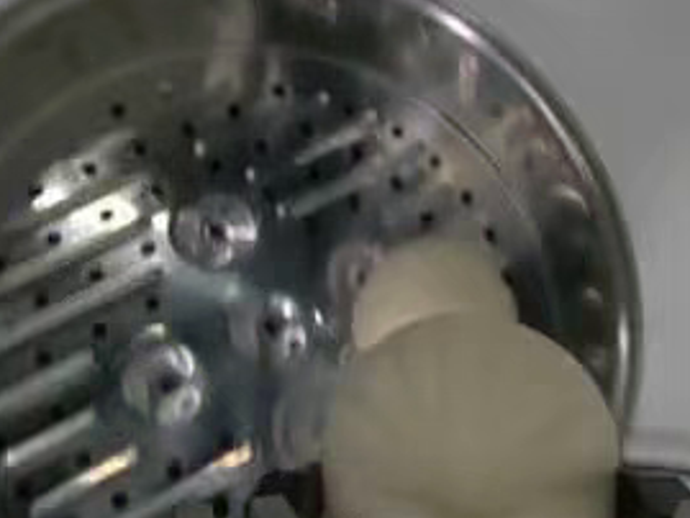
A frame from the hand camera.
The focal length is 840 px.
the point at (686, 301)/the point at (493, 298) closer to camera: The point at (493, 298).
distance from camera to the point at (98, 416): 36cm.
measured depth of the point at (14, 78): 36cm.
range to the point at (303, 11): 38cm.
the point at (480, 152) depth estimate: 41cm.
